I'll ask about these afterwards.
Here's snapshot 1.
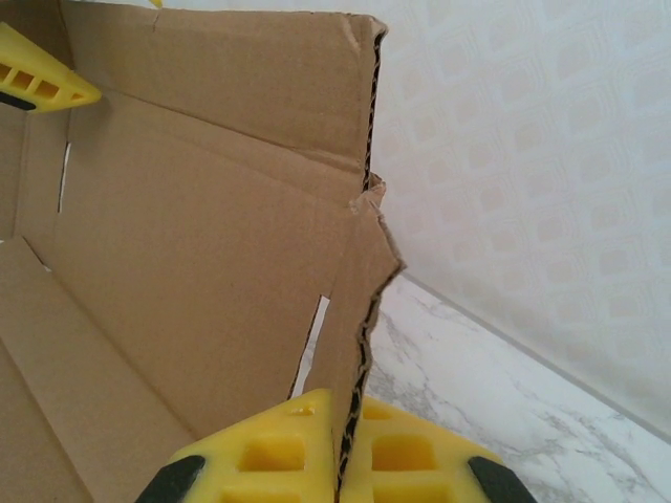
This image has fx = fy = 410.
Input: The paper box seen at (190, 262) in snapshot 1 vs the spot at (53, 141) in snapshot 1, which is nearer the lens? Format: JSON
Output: {"value": "paper box seen at (190, 262) in snapshot 1"}
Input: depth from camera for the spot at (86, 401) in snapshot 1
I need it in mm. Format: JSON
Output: {"value_mm": 256}
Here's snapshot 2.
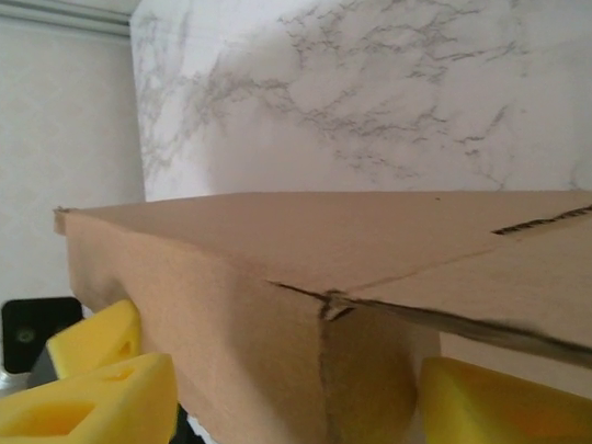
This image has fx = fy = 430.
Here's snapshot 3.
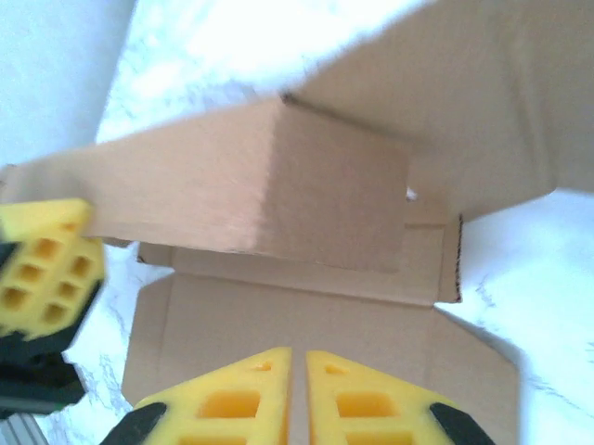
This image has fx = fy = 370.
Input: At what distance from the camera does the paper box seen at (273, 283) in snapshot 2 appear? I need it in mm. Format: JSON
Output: {"value_mm": 81}
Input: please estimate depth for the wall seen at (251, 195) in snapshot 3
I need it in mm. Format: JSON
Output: {"value_mm": 103}
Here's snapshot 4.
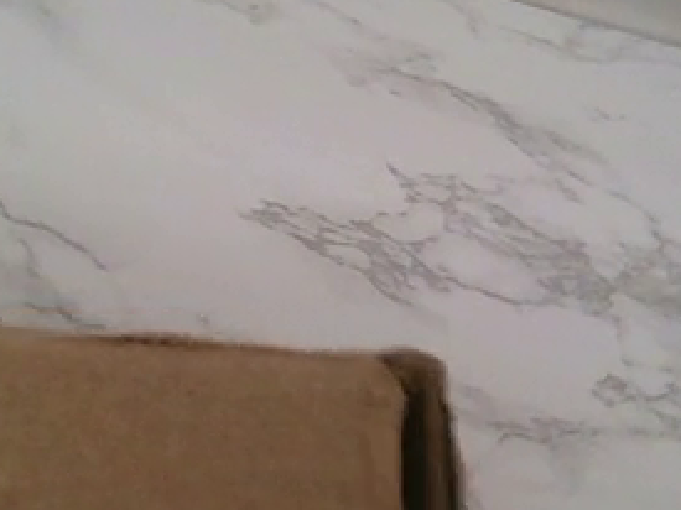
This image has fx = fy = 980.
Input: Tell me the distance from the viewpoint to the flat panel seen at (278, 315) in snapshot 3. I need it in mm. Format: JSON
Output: {"value_mm": 290}
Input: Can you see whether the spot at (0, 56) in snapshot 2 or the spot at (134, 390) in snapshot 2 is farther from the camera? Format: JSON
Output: {"value": "spot at (0, 56) in snapshot 2"}
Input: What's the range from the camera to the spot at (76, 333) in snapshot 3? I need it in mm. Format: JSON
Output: {"value_mm": 179}
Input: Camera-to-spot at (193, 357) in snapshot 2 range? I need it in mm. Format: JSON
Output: {"value_mm": 124}
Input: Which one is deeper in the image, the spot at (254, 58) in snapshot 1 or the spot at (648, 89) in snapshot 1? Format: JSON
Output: {"value": "spot at (648, 89) in snapshot 1"}
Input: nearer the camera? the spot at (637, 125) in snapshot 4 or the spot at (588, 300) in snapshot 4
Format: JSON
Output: {"value": "spot at (588, 300) in snapshot 4"}
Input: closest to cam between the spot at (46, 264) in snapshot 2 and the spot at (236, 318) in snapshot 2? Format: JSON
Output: {"value": "spot at (236, 318) in snapshot 2"}
